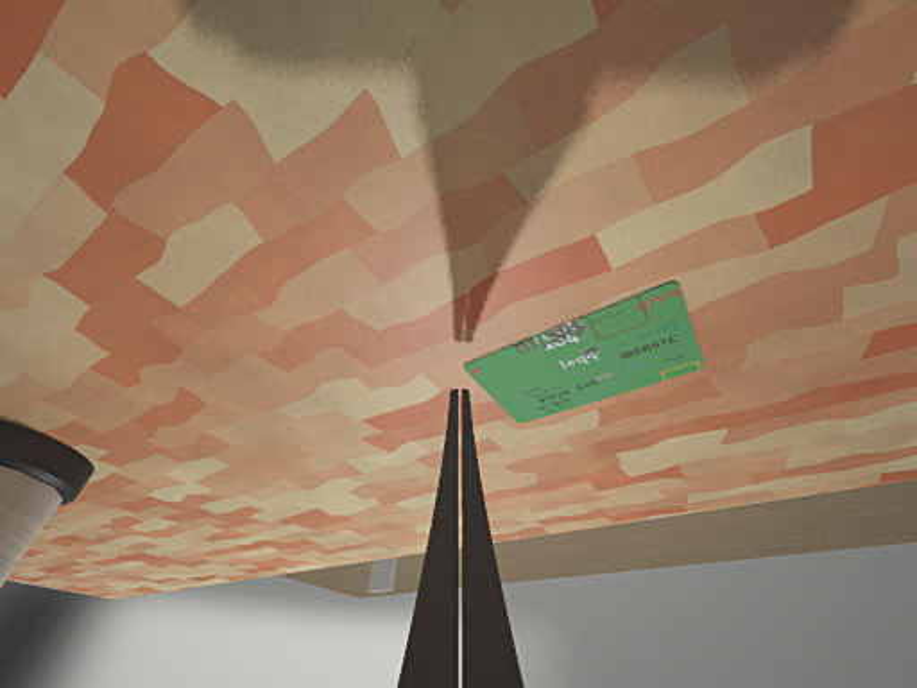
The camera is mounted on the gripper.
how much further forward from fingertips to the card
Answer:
Looks like 1.5 cm.
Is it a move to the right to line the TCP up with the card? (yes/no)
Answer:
yes
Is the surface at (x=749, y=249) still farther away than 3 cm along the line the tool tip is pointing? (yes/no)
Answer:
no
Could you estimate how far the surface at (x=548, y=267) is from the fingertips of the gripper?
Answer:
approx 5.8 cm
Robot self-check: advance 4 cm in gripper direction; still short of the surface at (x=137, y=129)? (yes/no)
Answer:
no
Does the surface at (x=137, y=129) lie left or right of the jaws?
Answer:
Left, that's it.
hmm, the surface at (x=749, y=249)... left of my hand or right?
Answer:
right
